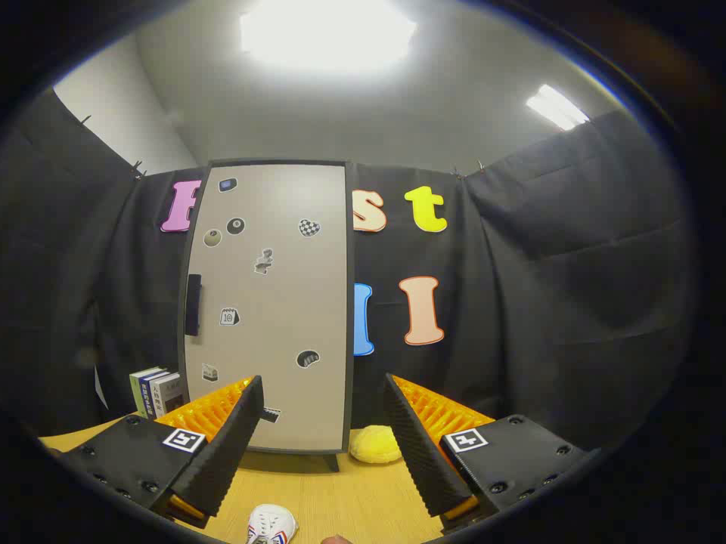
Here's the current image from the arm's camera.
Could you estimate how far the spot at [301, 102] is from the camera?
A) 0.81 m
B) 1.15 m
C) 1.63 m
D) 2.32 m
C) 1.63 m
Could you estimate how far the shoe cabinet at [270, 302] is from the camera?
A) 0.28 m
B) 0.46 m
B) 0.46 m
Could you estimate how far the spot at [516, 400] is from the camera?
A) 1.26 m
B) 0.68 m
B) 0.68 m
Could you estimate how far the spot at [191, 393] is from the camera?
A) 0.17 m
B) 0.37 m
B) 0.37 m
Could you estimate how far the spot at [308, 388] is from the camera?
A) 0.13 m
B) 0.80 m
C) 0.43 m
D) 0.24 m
C) 0.43 m
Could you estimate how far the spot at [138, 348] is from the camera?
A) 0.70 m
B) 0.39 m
A) 0.70 m
